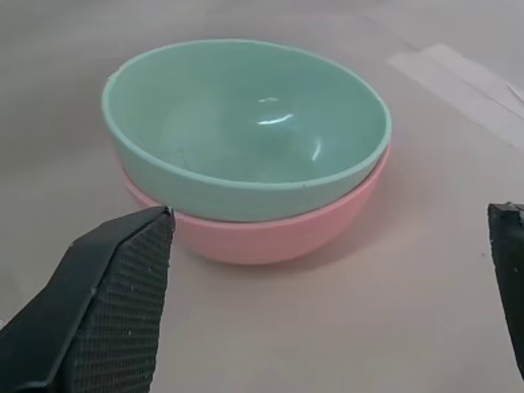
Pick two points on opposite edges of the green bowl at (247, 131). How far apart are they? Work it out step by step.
True size ≈ 13.0 cm
Opposite edges: (110, 131), (390, 131)
Apparent size = 390 − 110 = 280 px
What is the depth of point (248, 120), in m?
0.32
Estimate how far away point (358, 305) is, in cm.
25.2
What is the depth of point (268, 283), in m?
0.26
